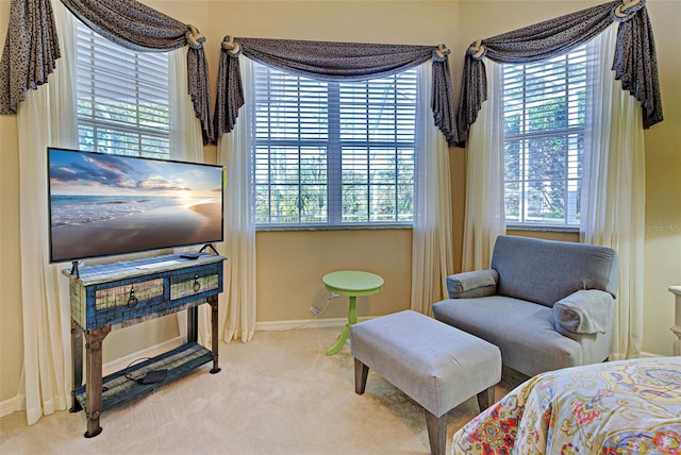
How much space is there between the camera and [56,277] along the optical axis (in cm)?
179

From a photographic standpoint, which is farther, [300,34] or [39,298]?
[300,34]

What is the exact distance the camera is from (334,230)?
117 inches

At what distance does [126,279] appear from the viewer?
1684mm

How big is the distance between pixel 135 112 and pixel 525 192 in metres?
3.12

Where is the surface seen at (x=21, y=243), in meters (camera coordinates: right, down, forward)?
(-1.68, 0.09, 1.71)

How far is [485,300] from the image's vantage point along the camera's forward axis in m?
2.29

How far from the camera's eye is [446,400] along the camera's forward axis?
1459 millimetres

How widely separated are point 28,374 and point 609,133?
3908mm

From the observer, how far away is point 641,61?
2.15 meters

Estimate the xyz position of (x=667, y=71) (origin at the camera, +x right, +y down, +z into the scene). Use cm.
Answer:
(221, -105, 218)

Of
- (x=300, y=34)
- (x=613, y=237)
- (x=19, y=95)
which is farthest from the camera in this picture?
(x=300, y=34)

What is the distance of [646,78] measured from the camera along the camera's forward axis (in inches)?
84.4

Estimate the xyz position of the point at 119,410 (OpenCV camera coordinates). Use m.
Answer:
(-1.23, 1.02, 1.80)

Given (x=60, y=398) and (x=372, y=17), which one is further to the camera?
(x=372, y=17)

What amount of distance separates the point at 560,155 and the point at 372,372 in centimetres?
225

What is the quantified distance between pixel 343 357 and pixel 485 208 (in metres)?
1.75

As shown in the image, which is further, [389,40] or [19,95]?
[389,40]

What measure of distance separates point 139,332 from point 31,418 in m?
0.72

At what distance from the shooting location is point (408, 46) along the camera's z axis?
289 cm

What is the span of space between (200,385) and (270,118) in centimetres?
216

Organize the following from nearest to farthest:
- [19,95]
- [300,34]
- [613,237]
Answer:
1. [19,95]
2. [613,237]
3. [300,34]

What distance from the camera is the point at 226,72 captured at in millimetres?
2594
